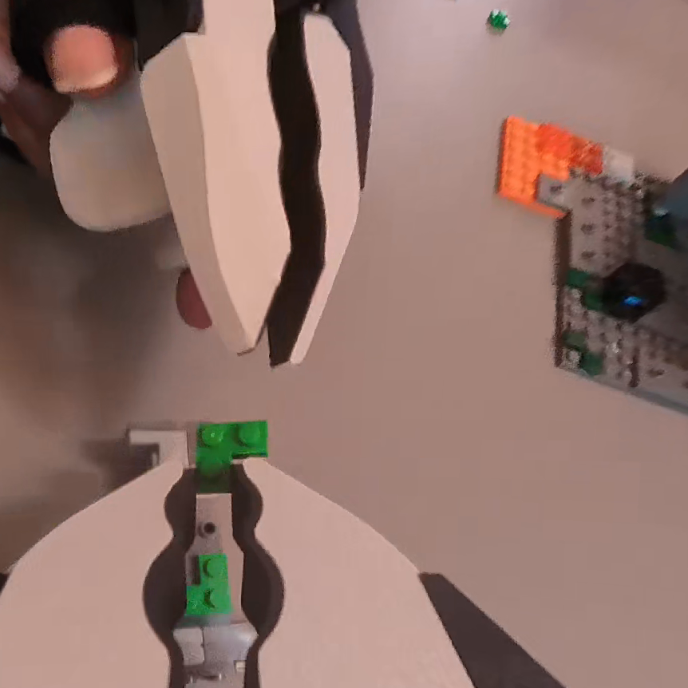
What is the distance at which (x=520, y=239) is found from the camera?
1.048 feet

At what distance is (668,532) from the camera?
10.32 inches

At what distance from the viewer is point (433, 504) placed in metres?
0.227

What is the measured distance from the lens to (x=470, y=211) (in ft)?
1.039

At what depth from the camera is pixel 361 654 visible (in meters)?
0.076

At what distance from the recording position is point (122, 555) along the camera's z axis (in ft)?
0.291

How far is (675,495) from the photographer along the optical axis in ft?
0.899

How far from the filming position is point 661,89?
16.82 inches

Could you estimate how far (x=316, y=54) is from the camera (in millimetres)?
177
